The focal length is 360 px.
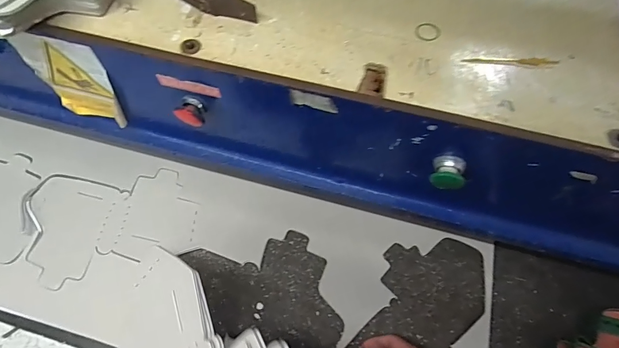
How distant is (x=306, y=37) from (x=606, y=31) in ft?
1.15

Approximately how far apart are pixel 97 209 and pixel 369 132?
1.642 ft

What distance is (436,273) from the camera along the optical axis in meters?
0.60

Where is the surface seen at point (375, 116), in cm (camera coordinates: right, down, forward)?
(7.1, -6.2, 39.0)

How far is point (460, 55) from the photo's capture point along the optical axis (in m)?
0.41

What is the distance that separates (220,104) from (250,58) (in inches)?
3.40

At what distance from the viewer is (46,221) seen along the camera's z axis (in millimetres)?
616

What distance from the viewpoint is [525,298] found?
58.9 cm

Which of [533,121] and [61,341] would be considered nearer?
[533,121]

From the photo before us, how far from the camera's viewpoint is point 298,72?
1.329 feet

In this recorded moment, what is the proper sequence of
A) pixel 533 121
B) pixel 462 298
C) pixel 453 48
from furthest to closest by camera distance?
pixel 462 298 > pixel 453 48 > pixel 533 121

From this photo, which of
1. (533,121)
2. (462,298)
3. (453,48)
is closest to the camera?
(533,121)

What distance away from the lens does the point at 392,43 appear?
426 mm

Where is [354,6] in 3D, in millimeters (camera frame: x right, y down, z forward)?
(56, -209, 451)

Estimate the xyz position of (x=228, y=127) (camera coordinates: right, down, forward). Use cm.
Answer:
(-11.4, -6.6, 50.6)

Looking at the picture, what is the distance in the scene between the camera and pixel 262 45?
0.42 m

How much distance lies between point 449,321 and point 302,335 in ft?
0.75

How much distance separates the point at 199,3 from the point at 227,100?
0.12 m

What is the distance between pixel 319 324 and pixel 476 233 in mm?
270

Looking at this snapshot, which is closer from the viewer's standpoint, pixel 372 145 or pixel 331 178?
pixel 372 145

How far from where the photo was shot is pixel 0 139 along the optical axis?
67.5cm

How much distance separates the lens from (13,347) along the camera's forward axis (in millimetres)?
562

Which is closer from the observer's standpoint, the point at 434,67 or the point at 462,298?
the point at 434,67
